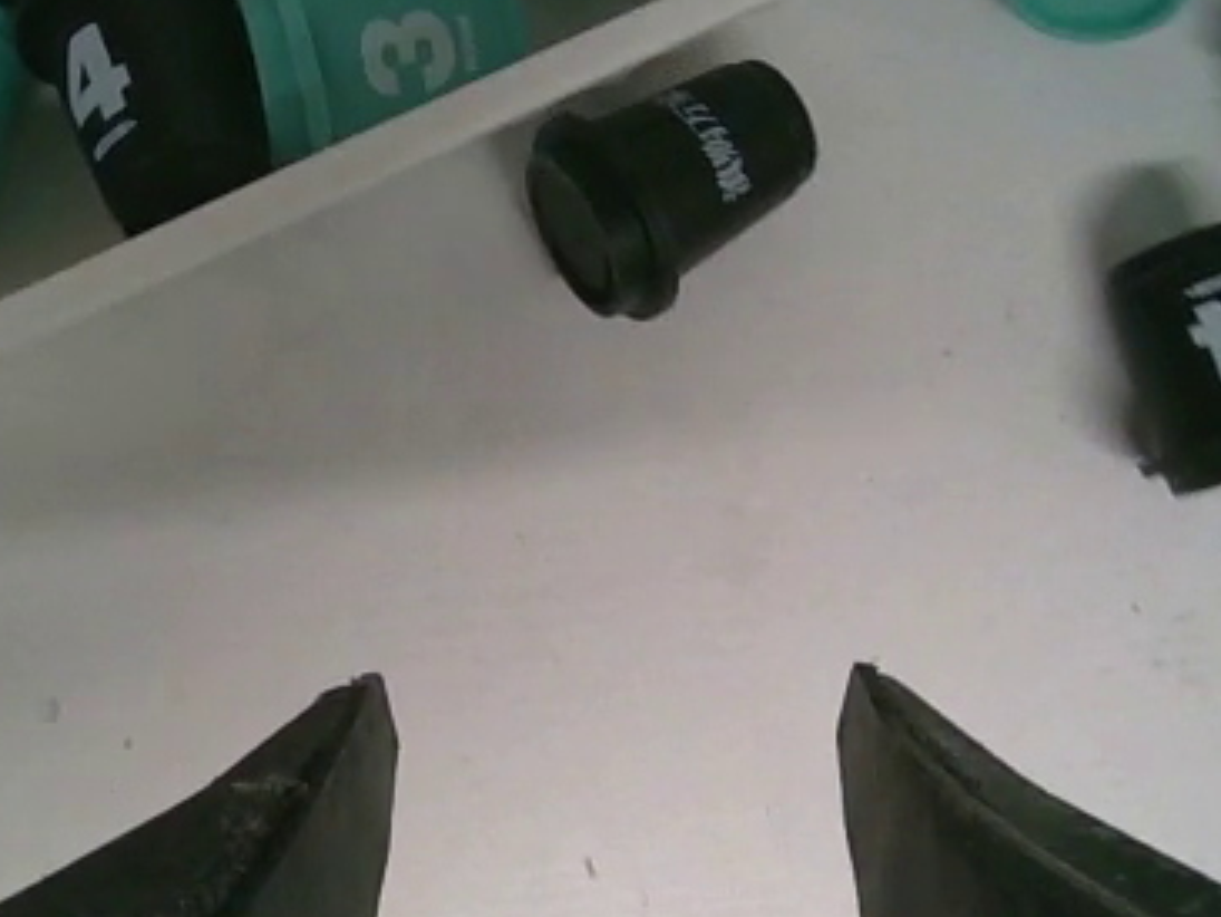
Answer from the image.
> Could a parallel gripper set to 10 mm close around the black capsule?
No
